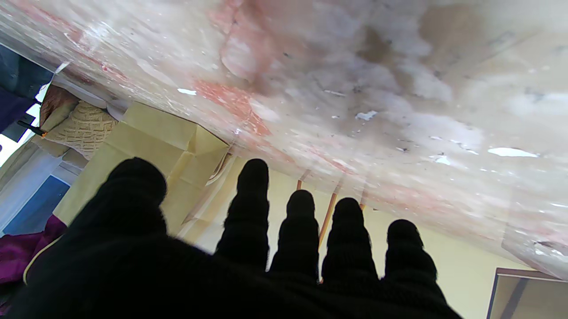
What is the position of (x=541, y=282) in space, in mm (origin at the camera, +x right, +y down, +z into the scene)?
(376, 187, 348)

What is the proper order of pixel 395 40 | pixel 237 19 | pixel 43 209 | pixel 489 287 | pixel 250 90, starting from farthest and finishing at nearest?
pixel 43 209 > pixel 489 287 > pixel 250 90 > pixel 237 19 > pixel 395 40

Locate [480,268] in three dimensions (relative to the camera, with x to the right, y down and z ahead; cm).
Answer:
(31.7, 18.4, 39.2)

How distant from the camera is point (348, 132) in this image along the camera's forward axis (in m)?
0.180

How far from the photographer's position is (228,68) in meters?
0.166

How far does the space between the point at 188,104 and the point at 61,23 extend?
14.1cm

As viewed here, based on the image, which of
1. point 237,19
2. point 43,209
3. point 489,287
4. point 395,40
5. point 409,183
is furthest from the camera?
point 43,209

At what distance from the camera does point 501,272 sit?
1.237 ft

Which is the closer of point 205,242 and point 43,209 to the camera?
point 205,242

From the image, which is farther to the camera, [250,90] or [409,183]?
[409,183]

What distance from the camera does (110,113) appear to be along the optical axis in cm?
89.2

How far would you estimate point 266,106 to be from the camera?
0.203m

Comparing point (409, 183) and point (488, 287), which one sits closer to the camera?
point (409, 183)

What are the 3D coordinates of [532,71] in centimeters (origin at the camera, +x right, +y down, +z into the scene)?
(7.7, -2.7, 7.4)

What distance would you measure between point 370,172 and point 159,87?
0.274 m

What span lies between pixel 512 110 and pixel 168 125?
491 millimetres

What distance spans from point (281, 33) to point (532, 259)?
418 mm

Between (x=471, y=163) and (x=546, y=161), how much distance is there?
0.035 meters

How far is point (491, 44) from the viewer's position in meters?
0.073

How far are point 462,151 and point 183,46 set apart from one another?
187 millimetres

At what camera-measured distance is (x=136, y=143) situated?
0.487 metres

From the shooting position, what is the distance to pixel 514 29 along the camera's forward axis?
65mm

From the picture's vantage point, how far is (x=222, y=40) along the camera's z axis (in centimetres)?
13.6
